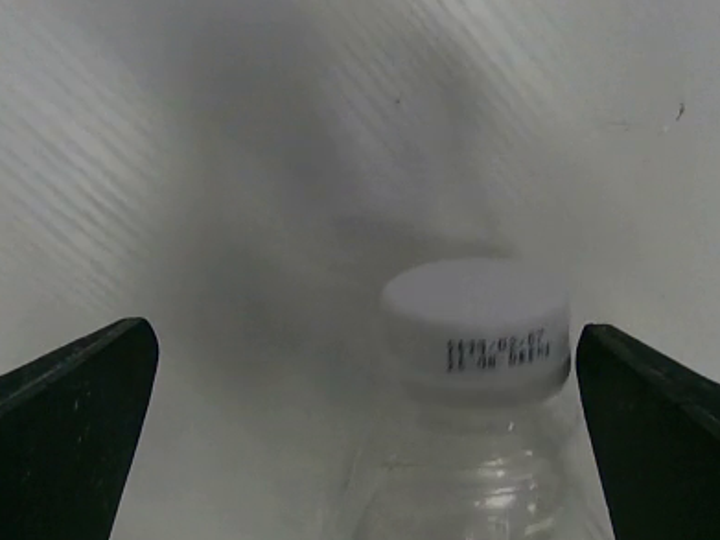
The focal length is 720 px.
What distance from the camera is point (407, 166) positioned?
0.596ft

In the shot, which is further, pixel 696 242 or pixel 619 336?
pixel 696 242

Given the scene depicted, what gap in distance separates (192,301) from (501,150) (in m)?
0.09

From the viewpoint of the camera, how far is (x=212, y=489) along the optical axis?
0.21 meters

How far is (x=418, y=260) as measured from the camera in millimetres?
190

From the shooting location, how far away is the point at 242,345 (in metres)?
0.19

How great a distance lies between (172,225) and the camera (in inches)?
7.17

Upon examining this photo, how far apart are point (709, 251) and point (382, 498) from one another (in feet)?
0.38

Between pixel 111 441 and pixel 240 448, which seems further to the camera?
pixel 240 448

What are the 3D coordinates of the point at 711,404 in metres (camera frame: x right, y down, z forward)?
(0.048, 0.018, 0.095)

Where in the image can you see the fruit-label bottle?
[477, 327]

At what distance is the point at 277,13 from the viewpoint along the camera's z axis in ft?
0.55

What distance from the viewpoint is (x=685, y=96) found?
18.1 centimetres

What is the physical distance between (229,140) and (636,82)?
0.10m

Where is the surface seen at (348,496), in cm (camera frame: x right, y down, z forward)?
(-0.3, 6.6, 21.0)

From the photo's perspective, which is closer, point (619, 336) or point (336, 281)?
point (619, 336)

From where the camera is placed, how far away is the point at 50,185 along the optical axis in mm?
177

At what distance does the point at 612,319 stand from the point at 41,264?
0.500 ft
